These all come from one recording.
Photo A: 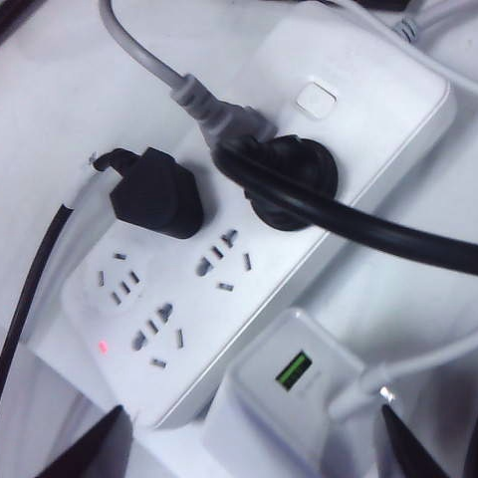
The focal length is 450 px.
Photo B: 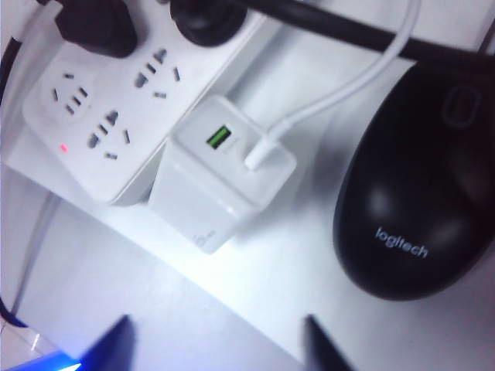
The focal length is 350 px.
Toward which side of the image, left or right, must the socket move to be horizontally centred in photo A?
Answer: left
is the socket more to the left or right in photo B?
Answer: left
